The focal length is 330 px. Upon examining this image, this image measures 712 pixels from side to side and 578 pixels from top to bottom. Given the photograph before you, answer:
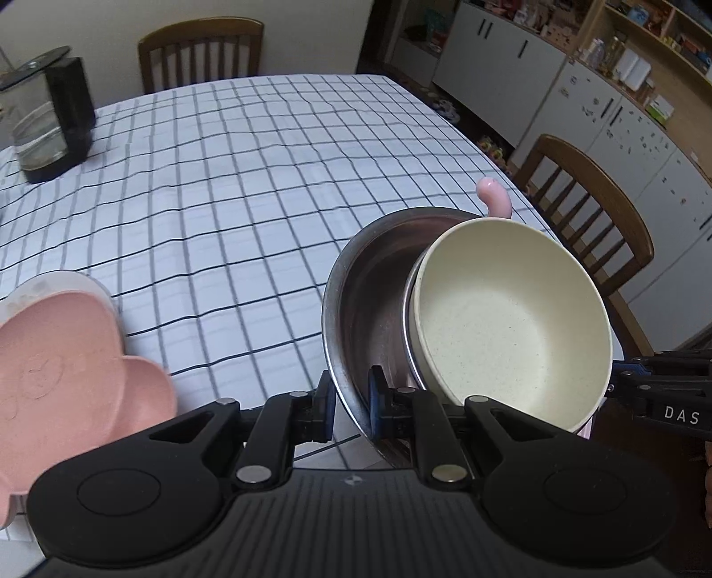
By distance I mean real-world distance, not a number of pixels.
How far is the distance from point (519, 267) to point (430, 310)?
0.056 metres

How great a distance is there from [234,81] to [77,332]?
552 mm

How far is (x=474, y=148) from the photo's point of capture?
1.786 ft

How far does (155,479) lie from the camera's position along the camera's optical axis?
5.0cm

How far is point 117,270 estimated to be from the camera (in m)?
0.274

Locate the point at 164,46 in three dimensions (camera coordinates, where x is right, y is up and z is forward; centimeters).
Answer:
(-62.3, 82.9, 73.4)

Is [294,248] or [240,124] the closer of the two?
[294,248]

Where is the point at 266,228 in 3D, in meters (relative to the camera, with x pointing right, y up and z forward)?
(-0.090, 0.072, 0.340)

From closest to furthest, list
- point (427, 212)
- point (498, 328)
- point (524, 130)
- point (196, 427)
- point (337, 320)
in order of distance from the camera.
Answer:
point (196, 427), point (337, 320), point (498, 328), point (427, 212), point (524, 130)

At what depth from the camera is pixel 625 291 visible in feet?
4.829

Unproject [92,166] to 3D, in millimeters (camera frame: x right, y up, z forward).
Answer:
(-371, 185, 340)

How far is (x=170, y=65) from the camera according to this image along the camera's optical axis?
828mm

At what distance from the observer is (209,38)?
0.823 metres

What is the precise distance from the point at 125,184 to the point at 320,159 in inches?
10.36

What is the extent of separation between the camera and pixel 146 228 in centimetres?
30.7

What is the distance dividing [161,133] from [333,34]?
1037 millimetres

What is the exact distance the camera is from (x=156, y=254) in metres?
0.294

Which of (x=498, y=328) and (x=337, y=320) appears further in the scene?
(x=498, y=328)

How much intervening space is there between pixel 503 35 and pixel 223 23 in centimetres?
180.6

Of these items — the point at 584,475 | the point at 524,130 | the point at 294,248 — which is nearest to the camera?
the point at 584,475

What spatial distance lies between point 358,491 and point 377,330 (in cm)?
10.5

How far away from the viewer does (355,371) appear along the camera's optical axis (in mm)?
140

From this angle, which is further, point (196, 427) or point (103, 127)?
point (103, 127)
